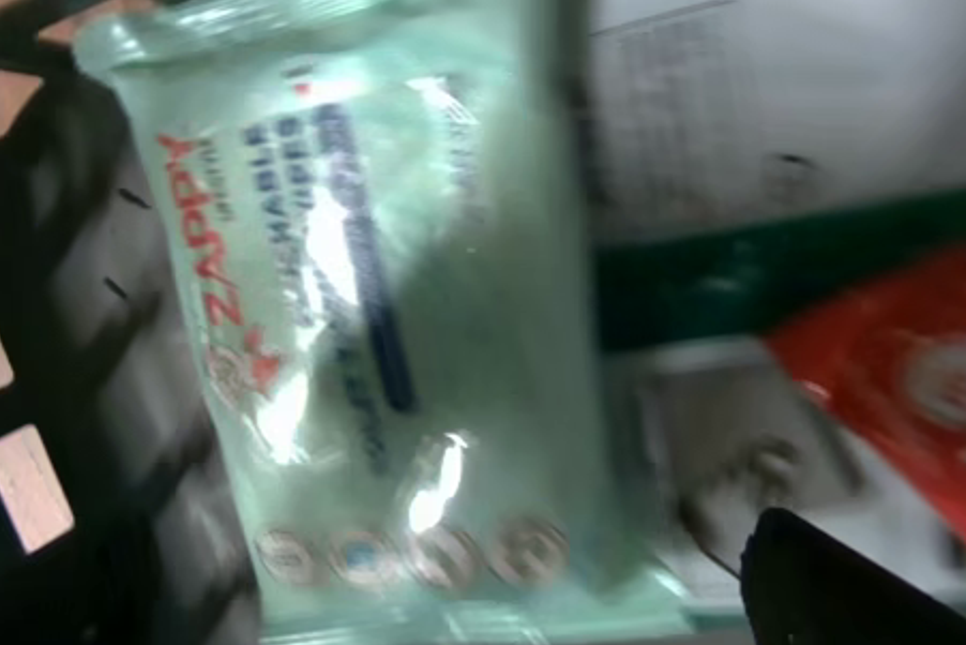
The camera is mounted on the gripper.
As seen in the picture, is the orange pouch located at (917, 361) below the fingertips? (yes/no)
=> No
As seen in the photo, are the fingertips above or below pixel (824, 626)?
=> Above
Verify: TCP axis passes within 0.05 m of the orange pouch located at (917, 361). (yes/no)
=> No
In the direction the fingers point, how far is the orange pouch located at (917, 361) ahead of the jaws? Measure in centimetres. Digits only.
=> 2.4
